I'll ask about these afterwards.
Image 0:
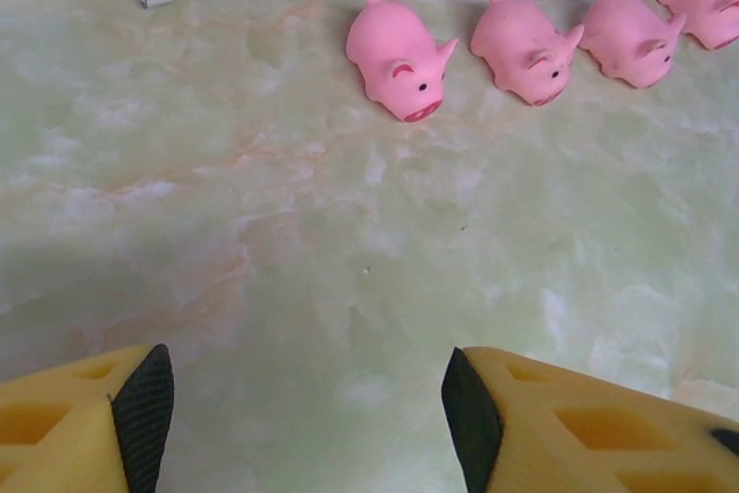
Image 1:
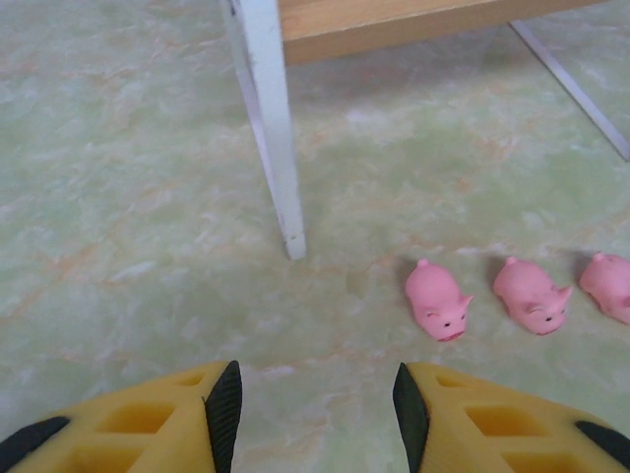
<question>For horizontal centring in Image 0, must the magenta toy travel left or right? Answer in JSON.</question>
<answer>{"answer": "left"}</answer>
